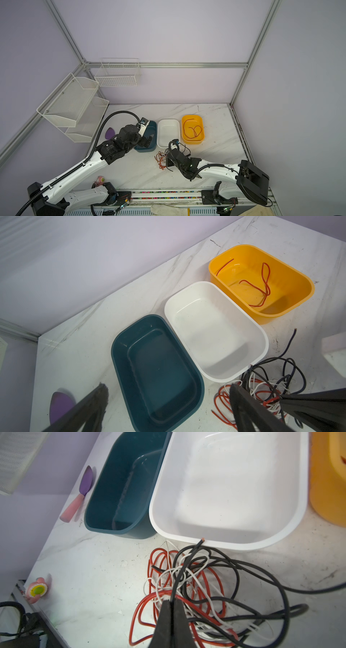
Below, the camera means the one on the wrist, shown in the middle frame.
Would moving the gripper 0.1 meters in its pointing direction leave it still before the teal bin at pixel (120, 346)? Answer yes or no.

Yes

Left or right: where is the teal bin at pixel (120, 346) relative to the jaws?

Left

